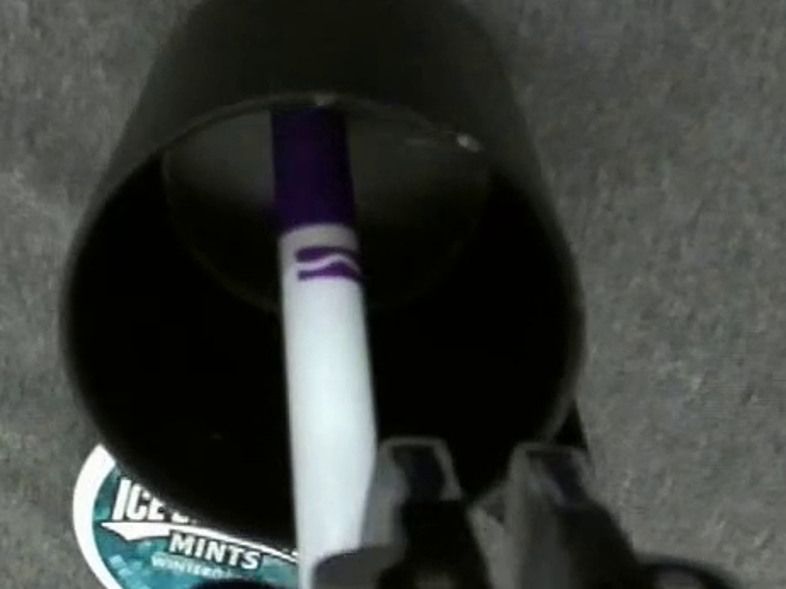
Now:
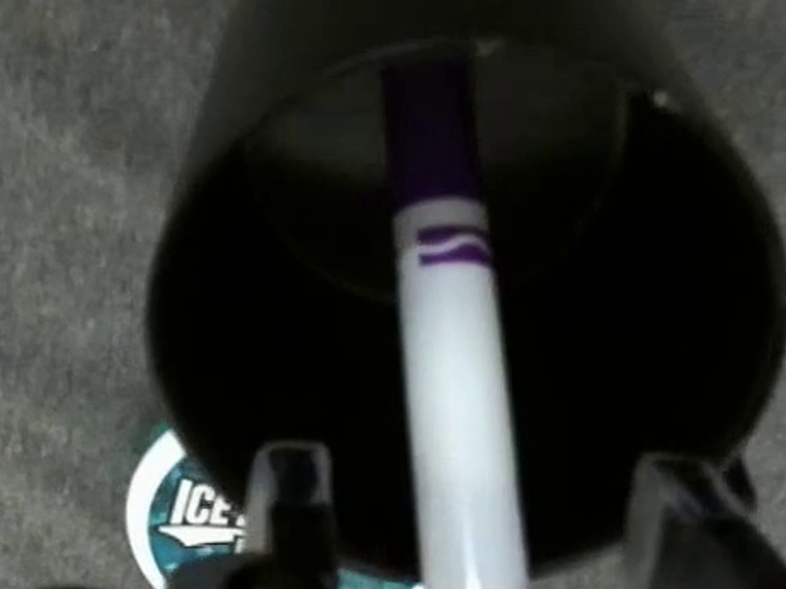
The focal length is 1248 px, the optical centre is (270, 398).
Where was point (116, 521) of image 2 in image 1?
[66, 520]
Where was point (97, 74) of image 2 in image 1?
[41, 117]
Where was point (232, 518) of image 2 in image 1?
[168, 514]
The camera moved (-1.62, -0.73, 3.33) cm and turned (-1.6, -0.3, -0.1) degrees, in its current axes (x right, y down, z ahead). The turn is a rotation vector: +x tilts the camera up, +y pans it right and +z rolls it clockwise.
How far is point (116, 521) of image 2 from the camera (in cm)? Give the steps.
Match in image 1: (66, 520)
Lens distortion: small
Corrected for the turn = (66, 520) rotated by (1.6, 0.3, 0.1) degrees = (73, 484)
Disparity in x = 73 - 116 = -43 px
Pixels from centre = 73 - 270 = -197 px
Depth = (focal length * move right - pixels from centre * move ahead) / disparity = (1248 * (-1.62) - (-197) * 3.33) / (-43) = (-2021.76 - (-656.01)) / (-43) = -1365.75 / (-43) = 31.8 cm
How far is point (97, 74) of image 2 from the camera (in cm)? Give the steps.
Match in image 1: (41, 117)
Lens distortion: small
Corrected for the turn = (41, 117) rotated by (1.6, 0.3, 0.1) degrees = (47, 80)
Disparity in x = 47 - 97 = -50 px
Pixels from centre = 47 - 270 = -223 px
Depth = (focal length * move right - pixels from centre * move ahead) / disparity = (1248 * (-1.62) - (-223) * 3.33) / (-50) = (-2021.76 - (-742.59)) / (-50) = -1279.17 / (-50) = 25.6 cm
